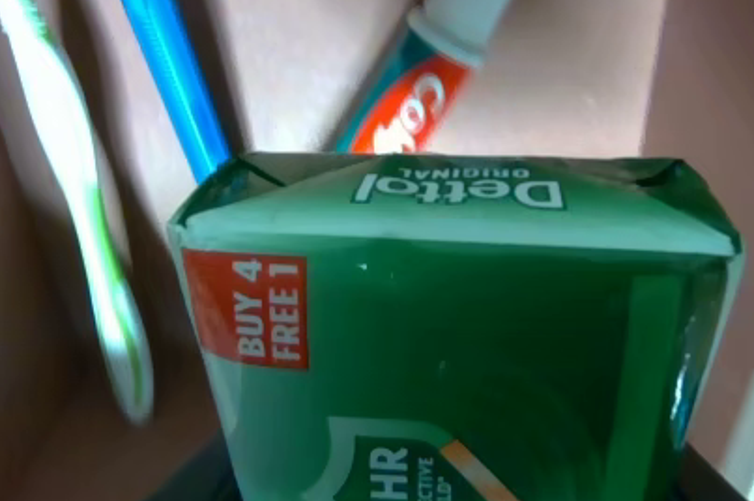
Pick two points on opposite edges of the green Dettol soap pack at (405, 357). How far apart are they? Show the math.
True size ≈ 4.9 cm
Opposite edges: (204, 357), (710, 357)
Size in pixels = 710 − 204 = 506 px
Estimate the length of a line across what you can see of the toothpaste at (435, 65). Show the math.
True size ≈ 2.1 cm
Opposite edges: (396, 44), (465, 81)
Size in pixels = √((465 − 396)² + (81 − 44)²) = 78 px
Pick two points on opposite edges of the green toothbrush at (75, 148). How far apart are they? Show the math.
True size ≈ 1.2 cm
Opposite edges: (46, 157), (93, 143)
Size in pixels = √((93 − 46)² + (157 − 143)²) = 49 px
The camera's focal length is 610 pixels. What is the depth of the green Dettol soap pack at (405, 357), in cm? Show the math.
Distance = focal length × true size / size in pixels = 610 × 4.9 / 506 = 5.9 cm
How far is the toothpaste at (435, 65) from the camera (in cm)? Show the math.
Distance = focal length × true size / size in pixels = 610 × 2.1 / 78 = 16.4 cm
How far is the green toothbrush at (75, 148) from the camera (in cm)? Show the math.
Distance = focal length × true size / size in pixels = 610 × 1.2 / 49 = 14.9 cm
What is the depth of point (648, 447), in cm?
6.0
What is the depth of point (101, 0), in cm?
15.4
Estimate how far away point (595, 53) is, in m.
0.172
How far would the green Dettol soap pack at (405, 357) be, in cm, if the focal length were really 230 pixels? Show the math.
Distance = focal length × true size / size in pixels = 230 × 4.9 / 506 = 2.2 cm
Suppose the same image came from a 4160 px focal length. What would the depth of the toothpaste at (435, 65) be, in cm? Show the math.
Distance = focal length × true size / size in pixels = 4160 × 2.1 / 78 = 112.0 cm
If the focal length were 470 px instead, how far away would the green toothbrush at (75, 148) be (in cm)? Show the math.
Distance = focal length × true size / size in pixels = 470 × 1.2 / 49 = 11.5 cm
